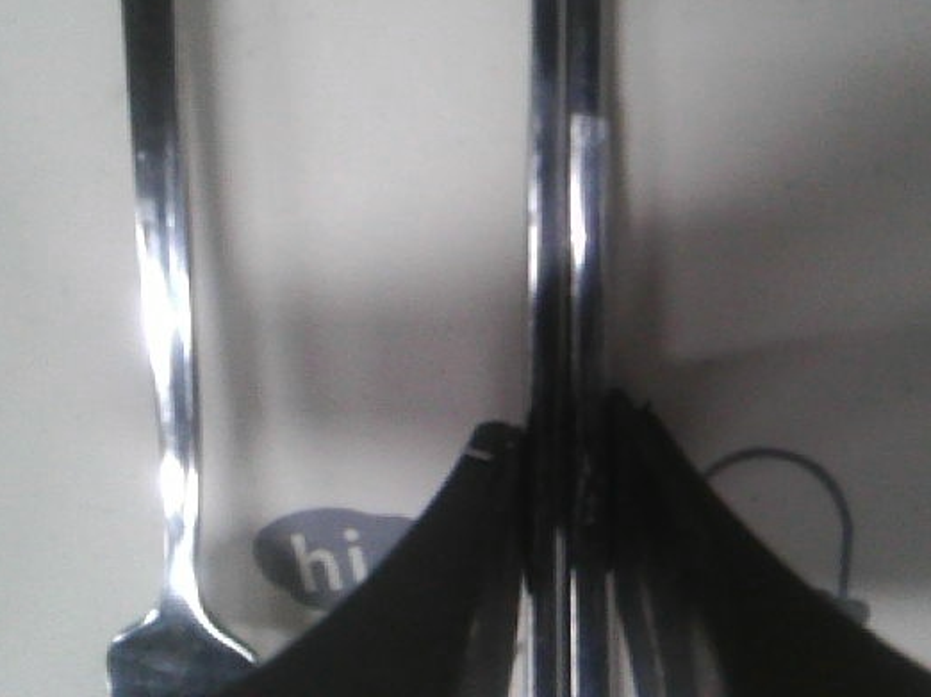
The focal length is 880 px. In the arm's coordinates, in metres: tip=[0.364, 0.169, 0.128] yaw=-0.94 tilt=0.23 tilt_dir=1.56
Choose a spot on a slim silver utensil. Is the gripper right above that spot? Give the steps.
Slim silver utensil: at (175, 653)
Going straight down, the gripper lands at: (582, 480)
Offset right in the image: about -0.056 m
Offset up in the image: about -0.025 m
Image right, in the arm's axes = (cos(yaw), sin(yaw)) = (cos(-0.94), sin(-0.94)) = (0.590, -0.808)
Image up, in the arm's axes = (-sin(yaw), cos(yaw)) = (0.808, 0.590)
Move = offset right * image right + offset up * image up = -0.056 * (0.590, -0.808) + (-0.025) * (0.808, 0.590) = (-0.053, 0.030) m
Goal = tip + move = (0.364, 0.169) + (-0.053, 0.030) = (0.311, 0.199) m
Distance to move = sqrt((-0.053)^2 + 0.030^2) = 0.061 m
Lined up (within 0.02 m)? 0.061 >= 0.02, so no
